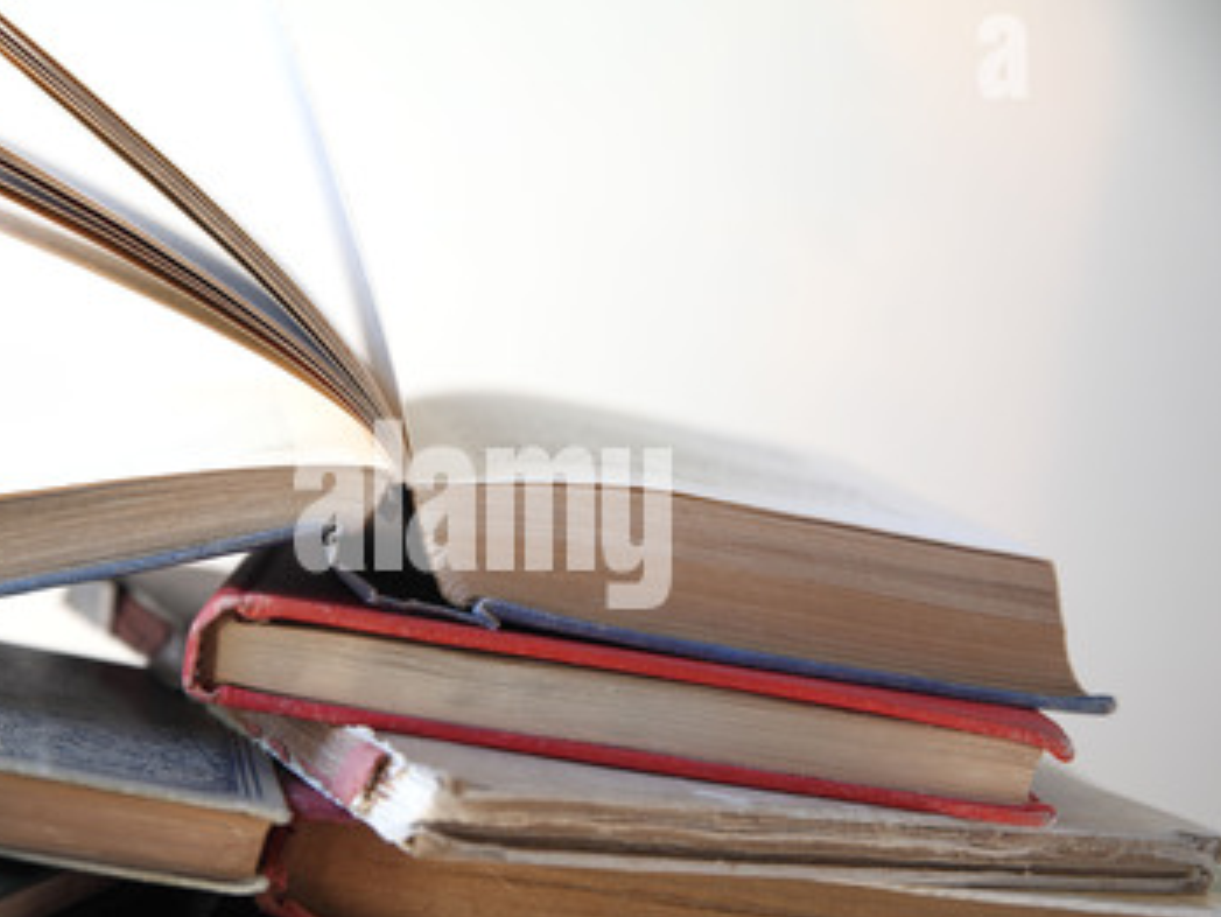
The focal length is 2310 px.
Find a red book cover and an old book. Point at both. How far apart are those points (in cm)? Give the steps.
Red book cover: pixel (610, 663), depth ≈ 34.2 cm
Old book: pixel (722, 820), depth ≈ 32.7 cm
Offset across the image ≈ 2.6 cm
Depth offset = 34.2 − 32.7 = 1.5 cm
Total distance = √(offset across the image² + depth offset²) = √(2.6² + 1.5²) = 3.0 cm
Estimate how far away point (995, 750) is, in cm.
35.4
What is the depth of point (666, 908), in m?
0.344
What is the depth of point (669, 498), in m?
0.350
